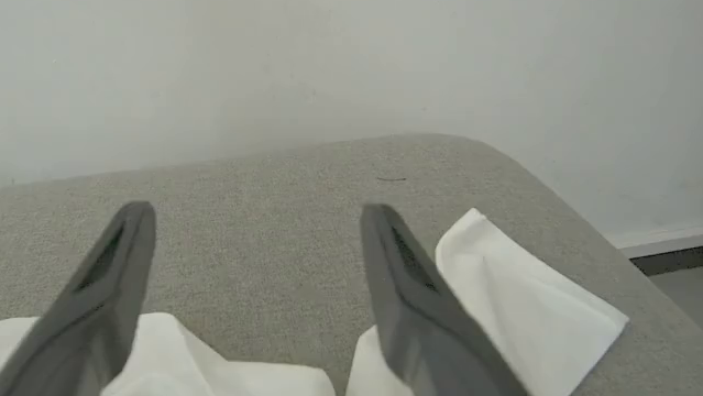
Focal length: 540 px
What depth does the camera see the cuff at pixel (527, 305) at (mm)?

293 millimetres

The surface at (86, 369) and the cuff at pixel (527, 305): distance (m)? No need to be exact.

0.25 metres

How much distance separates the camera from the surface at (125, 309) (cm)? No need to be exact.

8 centimetres

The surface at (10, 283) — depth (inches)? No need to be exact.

11 inches

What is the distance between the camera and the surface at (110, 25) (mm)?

438 millimetres

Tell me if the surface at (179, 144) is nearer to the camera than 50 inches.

yes

